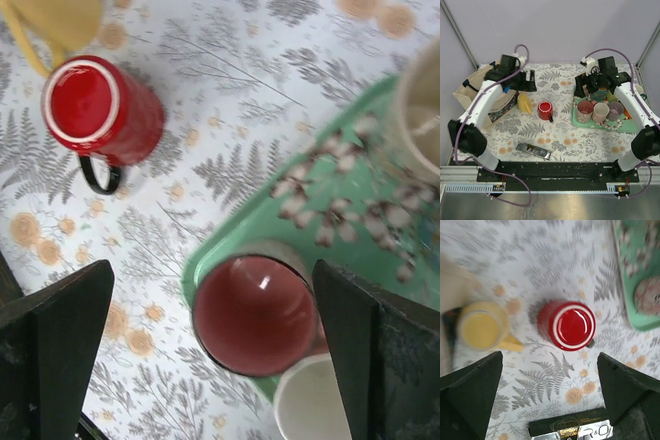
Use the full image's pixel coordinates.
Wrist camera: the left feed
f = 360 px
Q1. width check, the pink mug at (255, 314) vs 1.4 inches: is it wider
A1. Yes.

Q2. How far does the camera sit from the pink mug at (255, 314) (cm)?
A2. Roughly 26.9 centimeters.

